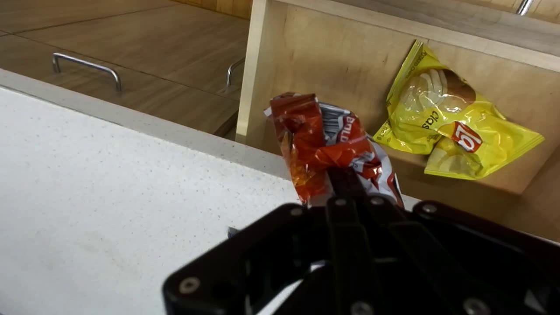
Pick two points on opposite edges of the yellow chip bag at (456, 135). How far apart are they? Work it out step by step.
Real size ≈ 15.3 cm
Edge pixels: (392, 86), (499, 169)
Size in the image = √((499 − 392)² + (169 − 86)²) = 135 px
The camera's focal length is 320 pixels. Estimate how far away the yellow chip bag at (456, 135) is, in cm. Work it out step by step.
Depth = focal length × real size / size in the image = 320 × 15.3 / 135 = 36.3 cm
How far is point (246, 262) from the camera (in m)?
0.095
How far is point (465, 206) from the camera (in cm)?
43.6
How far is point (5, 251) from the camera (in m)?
0.508
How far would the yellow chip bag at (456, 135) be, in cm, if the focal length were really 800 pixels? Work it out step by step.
Depth = focal length × real size / size in the image = 800 × 15.3 / 135 = 90.7 cm
